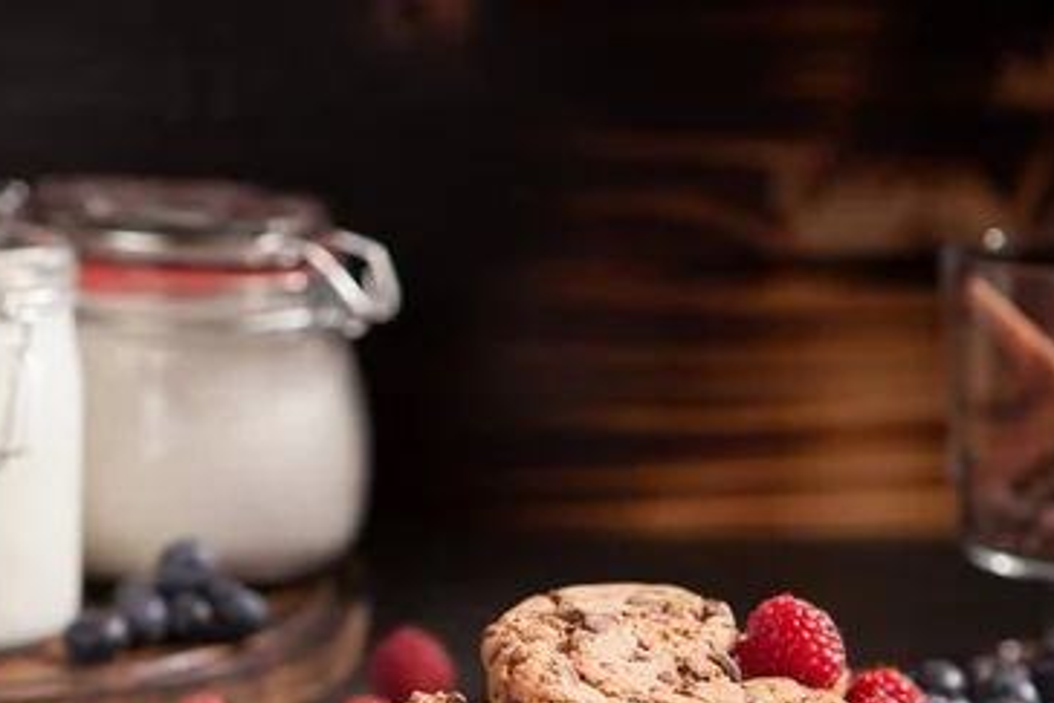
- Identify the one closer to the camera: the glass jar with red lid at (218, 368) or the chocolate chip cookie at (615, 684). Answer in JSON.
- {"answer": "chocolate chip cookie"}
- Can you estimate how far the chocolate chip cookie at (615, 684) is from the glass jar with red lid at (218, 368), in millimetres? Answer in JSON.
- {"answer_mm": 320}
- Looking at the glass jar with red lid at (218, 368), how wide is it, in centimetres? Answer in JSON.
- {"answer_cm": 9.6}
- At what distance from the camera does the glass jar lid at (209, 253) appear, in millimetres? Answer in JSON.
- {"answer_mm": 1247}
